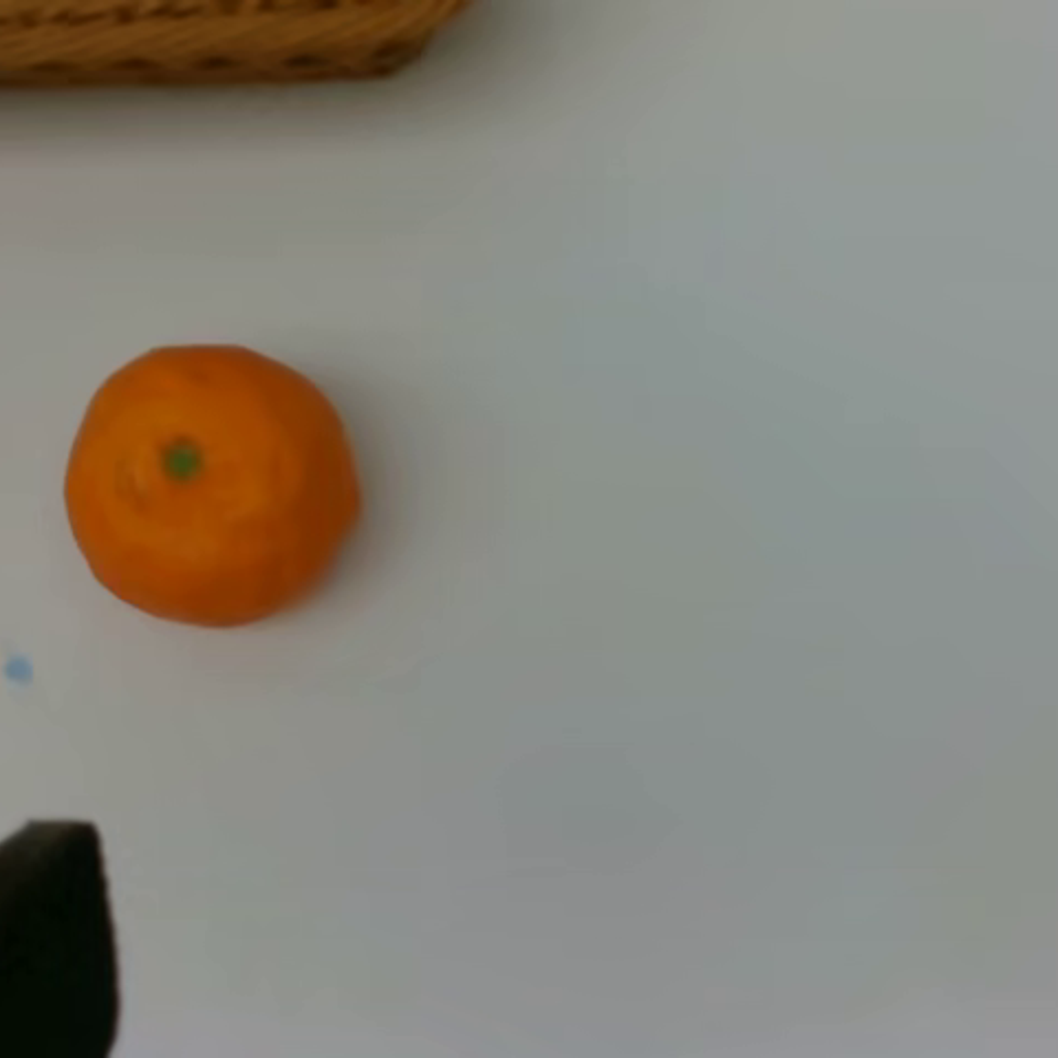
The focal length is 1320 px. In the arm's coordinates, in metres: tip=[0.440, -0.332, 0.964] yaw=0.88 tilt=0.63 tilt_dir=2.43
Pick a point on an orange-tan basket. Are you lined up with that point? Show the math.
Orange-tan basket: pixel (146, 38)
Spot straight below the gripper: (565, 870)
Offset right in the picture ≈ -0.110 m
Offset up in the picture ≈ 0.215 m
Picture right, in the arm's axes = (cos(yaw), sin(yaw)) = (cos(0.88), sin(0.88)) = (0.637, 0.771)
Picture up, in the arm's axes = (-sin(yaw), cos(yaw)) = (-0.771, 0.637)
Move = offset right * picture right + offset up * picture up = -0.110 * (0.637, 0.771) + 0.215 * (-0.771, 0.637) = (-0.236, 0.052) m
Goal = tip + move = (0.440, -0.332) + (-0.236, 0.052) = (0.204, -0.280) m
Length of the move = sqrt((-0.236)^2 + 0.052^2) = 0.242 m
Lined up (within 0.02 m)? 0.242 >= 0.02, so no
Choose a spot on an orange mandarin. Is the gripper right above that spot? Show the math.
Orange mandarin: pixel (210, 486)
Spot straight below the gripper: (565, 870)
Offset right in the picture ≈ -0.090 m
Offset up in the picture ≈ 0.094 m
Picture right, in the arm's axes = (cos(yaw), sin(yaw)) = (cos(0.88), sin(0.88)) = (0.637, 0.771)
Picture up, in the arm's axes = (-sin(yaw), cos(yaw)) = (-0.771, 0.637)
Move = offset right * picture right + offset up * picture up = -0.090 * (0.637, 0.771) + 0.094 * (-0.771, 0.637) = (-0.130, -0.010) m
Goal = tip + move = (0.440, -0.332) + (-0.130, -0.010) = (0.310, -0.342) m
Length of the move = sqrt((-0.130)^2 + (-0.010)^2) = 0.130 m
Lined up (within 0.02 m)? 0.130 >= 0.02, so no
